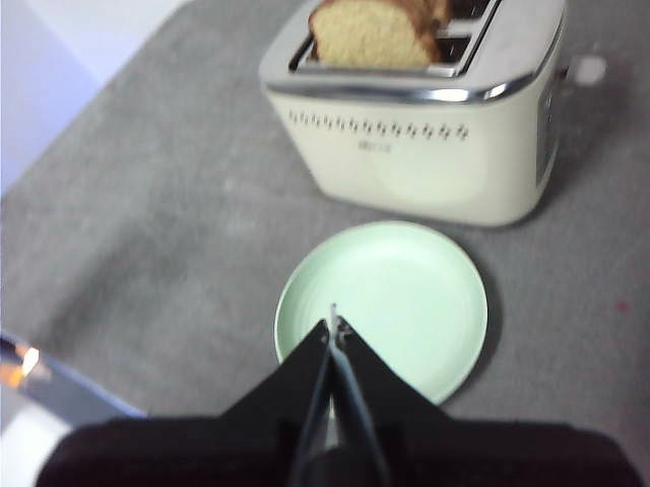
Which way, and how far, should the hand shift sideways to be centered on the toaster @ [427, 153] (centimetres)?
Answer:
right by 7.8 centimetres
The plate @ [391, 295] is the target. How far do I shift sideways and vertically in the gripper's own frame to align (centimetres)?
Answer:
right by 5.8 centimetres, then down by 13.9 centimetres
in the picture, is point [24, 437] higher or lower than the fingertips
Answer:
lower
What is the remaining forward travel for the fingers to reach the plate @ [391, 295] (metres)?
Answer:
0.283 metres
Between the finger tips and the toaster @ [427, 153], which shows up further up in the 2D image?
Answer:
the toaster @ [427, 153]
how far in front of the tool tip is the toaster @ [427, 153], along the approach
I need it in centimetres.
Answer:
26.1 centimetres
